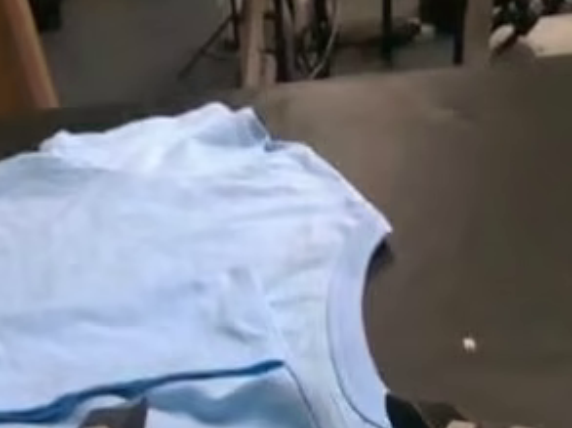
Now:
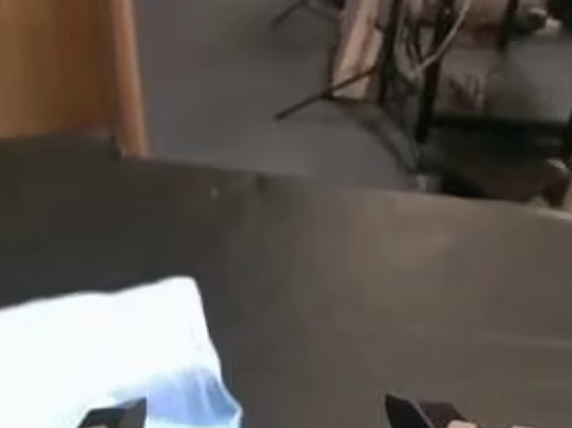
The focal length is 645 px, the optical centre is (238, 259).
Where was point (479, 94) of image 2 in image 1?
hidden
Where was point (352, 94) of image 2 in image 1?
hidden
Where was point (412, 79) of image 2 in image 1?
hidden
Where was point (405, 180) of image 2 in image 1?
hidden
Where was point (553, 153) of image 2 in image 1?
hidden
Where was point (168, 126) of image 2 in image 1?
hidden
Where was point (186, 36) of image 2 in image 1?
[101, 101]
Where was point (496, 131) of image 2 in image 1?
hidden
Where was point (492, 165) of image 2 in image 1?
hidden
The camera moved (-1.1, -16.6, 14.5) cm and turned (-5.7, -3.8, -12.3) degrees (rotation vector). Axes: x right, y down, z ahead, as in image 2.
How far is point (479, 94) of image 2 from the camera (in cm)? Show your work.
Match in image 1: hidden, so can't triangulate
Depth by eye ≈ 250.3 cm
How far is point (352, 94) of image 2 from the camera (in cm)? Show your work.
Match in image 1: hidden, so can't triangulate
Depth by eye ≈ 247.5 cm
